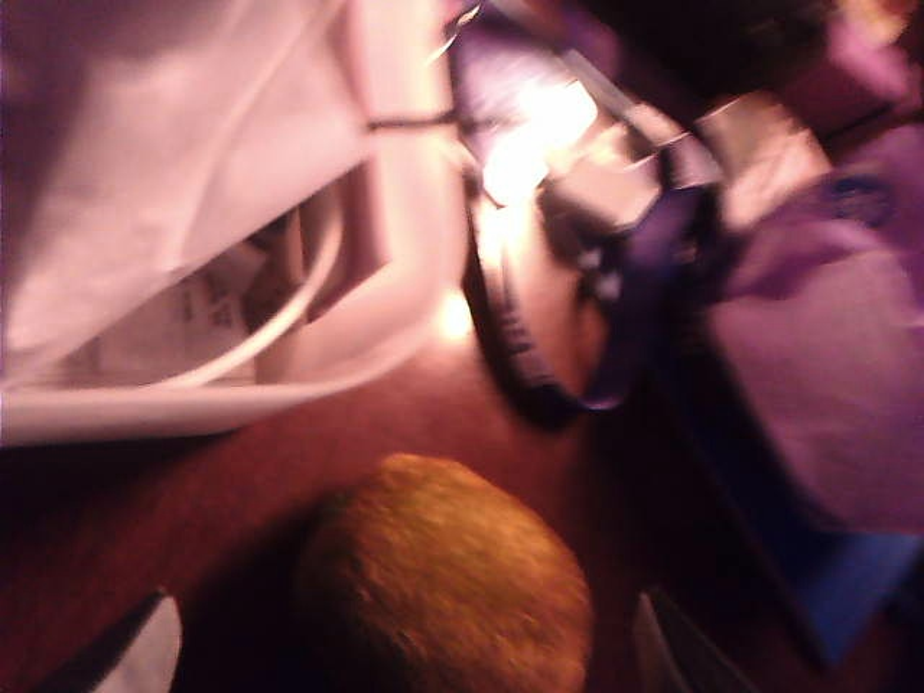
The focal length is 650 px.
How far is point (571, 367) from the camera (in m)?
0.22
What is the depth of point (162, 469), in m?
0.15
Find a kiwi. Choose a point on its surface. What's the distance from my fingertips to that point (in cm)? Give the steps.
Where the fingertips would meet: pixel (408, 600), depth: about 9.6 cm
Kiwi: pixel (438, 585), depth: about 12.9 cm
Ahead = object depth - fingertip depth = 12.9 - 9.6 = 3.3 cm
Right of the fingertips: about 0.3 cm
Down from the fingertips: about 1.0 cm
Distance = sqrt(ahead^2 + right^2 + down^2) = sqrt(3.3^2 + 0.3^2 + 1.0^2) = 3.5 cm
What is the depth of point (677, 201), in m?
0.24
